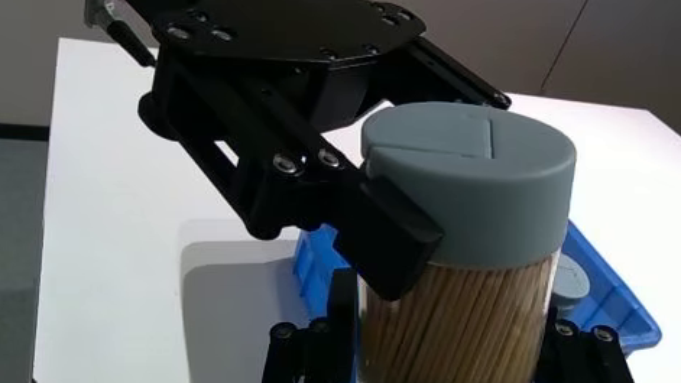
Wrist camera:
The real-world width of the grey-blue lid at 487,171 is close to 4.6 centimeters.
